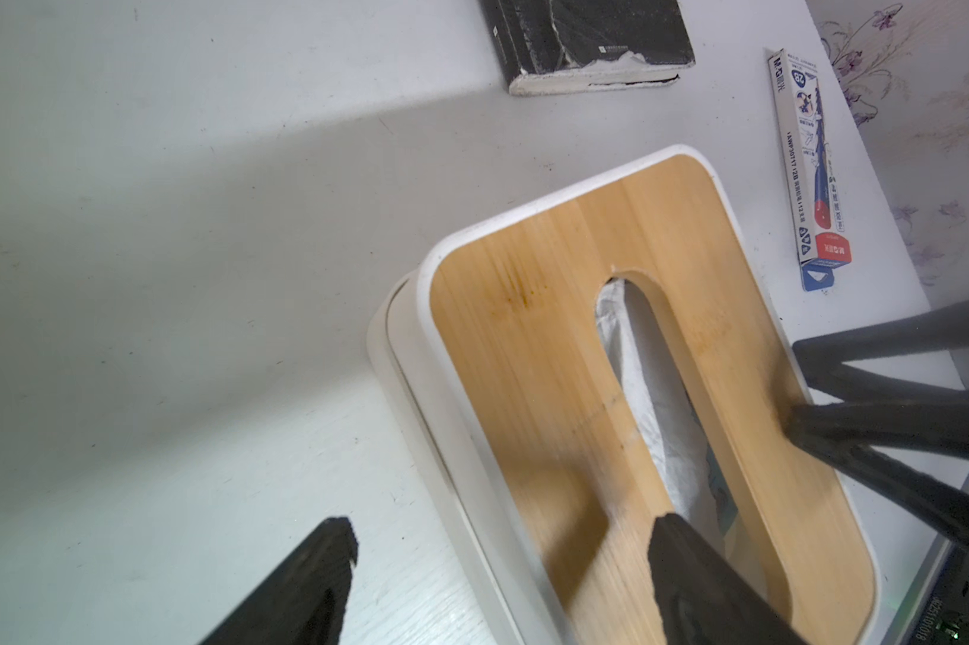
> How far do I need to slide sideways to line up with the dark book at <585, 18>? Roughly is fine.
right: 5 centimeters
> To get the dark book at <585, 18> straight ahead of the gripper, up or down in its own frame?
up
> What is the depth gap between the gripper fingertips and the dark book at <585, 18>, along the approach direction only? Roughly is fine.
24 centimeters
